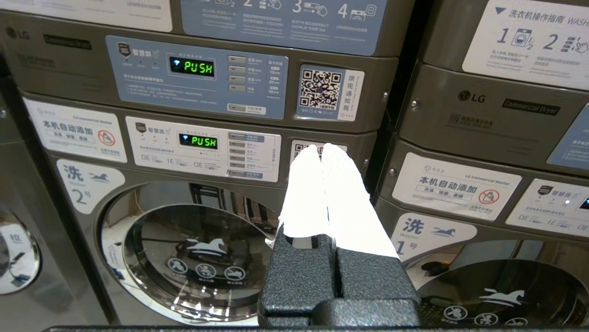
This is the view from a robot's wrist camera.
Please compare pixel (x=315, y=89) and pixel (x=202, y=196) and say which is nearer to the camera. pixel (x=315, y=89)
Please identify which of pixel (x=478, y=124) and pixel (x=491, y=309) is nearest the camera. pixel (x=478, y=124)
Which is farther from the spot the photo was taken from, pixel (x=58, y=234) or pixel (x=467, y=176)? pixel (x=58, y=234)
